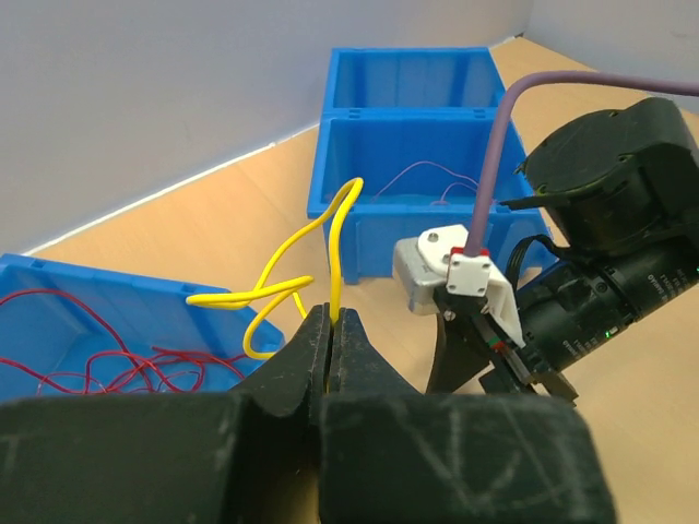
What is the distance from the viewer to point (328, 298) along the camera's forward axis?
0.453 metres

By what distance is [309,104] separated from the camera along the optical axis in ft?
2.043

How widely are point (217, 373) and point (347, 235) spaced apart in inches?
7.02

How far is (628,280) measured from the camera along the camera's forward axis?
22.8cm

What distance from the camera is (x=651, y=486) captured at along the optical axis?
0.333 metres

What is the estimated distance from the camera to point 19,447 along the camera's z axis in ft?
0.104

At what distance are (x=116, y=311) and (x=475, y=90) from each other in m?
0.513

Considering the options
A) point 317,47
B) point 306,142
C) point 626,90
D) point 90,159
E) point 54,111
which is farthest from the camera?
point 626,90

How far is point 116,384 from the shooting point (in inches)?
15.46

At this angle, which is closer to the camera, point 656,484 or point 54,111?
point 656,484

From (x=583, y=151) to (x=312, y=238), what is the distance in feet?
1.109

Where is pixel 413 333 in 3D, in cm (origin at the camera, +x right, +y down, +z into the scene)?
(6.0, 6.5, 42.3)

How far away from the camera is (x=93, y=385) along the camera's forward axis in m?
0.394

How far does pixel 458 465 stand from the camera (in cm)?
3.1

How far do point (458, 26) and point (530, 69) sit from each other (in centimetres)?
14.3

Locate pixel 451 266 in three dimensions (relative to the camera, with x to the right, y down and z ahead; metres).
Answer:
(0.047, -0.001, 0.204)

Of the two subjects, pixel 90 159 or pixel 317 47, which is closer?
pixel 90 159

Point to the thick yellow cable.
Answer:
(331,257)
